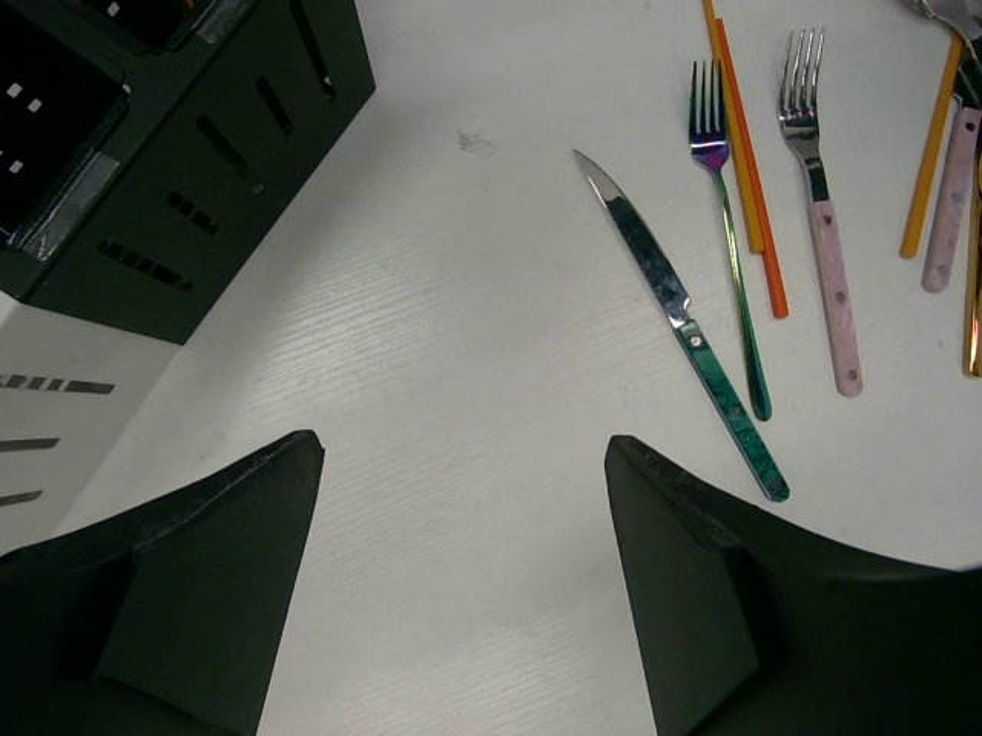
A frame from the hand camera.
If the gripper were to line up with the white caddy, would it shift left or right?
left
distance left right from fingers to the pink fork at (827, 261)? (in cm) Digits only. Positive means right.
20.4
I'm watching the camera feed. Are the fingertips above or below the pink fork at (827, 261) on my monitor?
below
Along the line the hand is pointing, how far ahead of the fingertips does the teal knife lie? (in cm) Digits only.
16.4
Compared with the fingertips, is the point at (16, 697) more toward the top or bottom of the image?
bottom
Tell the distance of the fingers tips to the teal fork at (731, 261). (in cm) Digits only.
26.5
